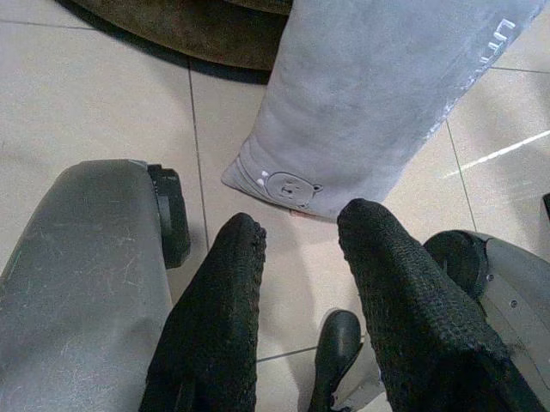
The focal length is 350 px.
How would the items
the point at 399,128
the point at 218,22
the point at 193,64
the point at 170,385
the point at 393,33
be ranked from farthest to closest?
1. the point at 193,64
2. the point at 218,22
3. the point at 399,128
4. the point at 393,33
5. the point at 170,385

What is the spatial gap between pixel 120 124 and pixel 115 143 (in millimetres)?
34

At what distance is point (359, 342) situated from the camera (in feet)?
1.836

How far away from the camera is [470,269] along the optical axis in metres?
0.309

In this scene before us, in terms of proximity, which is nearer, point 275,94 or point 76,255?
point 76,255

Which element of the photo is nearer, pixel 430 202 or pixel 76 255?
pixel 76 255

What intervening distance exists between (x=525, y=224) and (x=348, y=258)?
0.930 metres

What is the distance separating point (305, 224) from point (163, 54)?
392 millimetres

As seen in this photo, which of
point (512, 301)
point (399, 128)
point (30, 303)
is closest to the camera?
point (30, 303)

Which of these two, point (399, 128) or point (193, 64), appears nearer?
point (399, 128)

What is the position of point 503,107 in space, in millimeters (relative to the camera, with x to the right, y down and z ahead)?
(577, -251, 894)

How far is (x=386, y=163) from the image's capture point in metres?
0.486

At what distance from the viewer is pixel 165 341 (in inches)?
2.50

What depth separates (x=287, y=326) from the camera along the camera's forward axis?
1.929ft

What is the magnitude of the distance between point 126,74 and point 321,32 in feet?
1.252

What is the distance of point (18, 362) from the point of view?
0.116m

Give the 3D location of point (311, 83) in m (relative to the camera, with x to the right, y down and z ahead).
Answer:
(0.038, -0.139, 0.399)

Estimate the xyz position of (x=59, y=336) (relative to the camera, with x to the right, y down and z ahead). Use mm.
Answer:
(-77, 46, 123)

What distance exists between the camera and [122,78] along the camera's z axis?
23.20 inches

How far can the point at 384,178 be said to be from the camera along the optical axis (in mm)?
519

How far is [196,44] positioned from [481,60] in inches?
16.64

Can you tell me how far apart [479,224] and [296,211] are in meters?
0.448

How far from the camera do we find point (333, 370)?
520 mm
